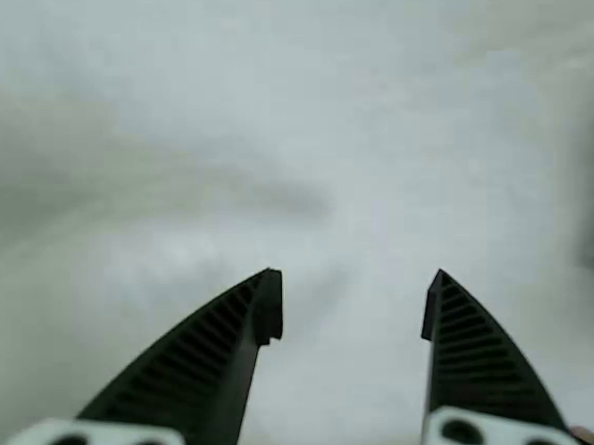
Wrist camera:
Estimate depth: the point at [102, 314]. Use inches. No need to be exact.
Somewhere near 6 inches.

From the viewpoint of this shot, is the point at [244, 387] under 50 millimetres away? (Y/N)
N

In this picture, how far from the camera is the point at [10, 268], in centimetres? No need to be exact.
15 centimetres from the camera.

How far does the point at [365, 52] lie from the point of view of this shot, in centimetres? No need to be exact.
It's about 12 centimetres away.

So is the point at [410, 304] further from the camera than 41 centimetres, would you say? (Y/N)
N

